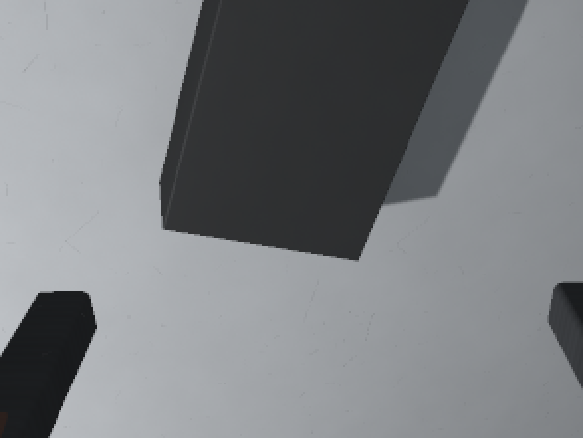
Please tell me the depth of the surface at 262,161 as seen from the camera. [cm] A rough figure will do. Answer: about 31 cm
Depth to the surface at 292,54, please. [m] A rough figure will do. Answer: about 0.28 m
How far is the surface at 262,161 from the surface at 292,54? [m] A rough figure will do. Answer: about 0.05 m
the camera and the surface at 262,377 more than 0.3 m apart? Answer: yes
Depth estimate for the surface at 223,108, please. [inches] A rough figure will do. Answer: about 11 in
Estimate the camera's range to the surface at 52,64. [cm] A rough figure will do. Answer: about 32 cm
